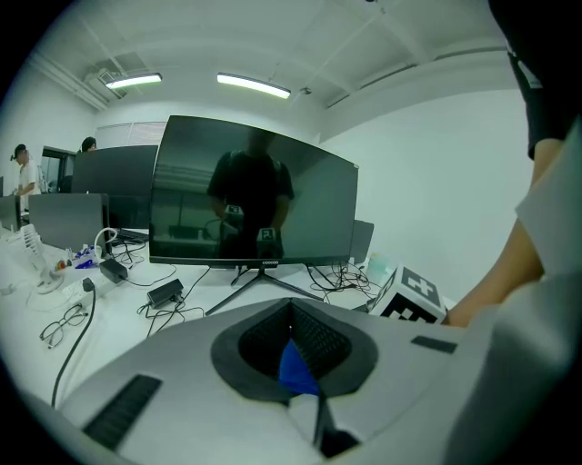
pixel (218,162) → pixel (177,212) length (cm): 14.9
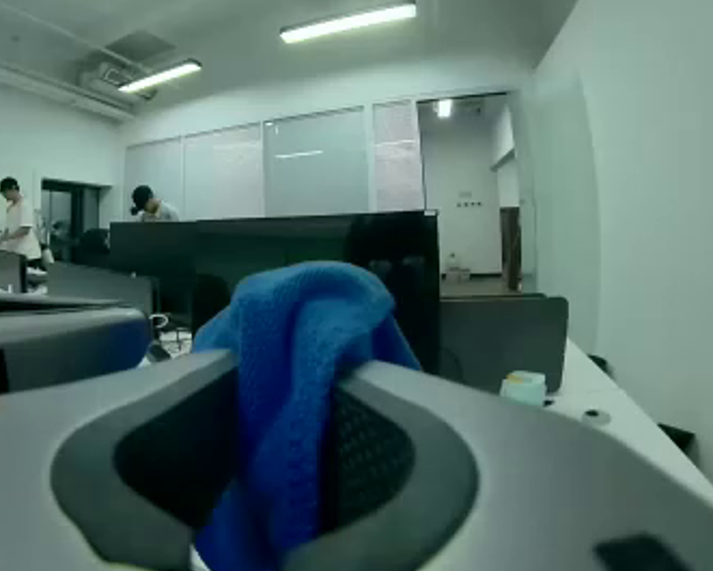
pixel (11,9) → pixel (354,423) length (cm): 407.2
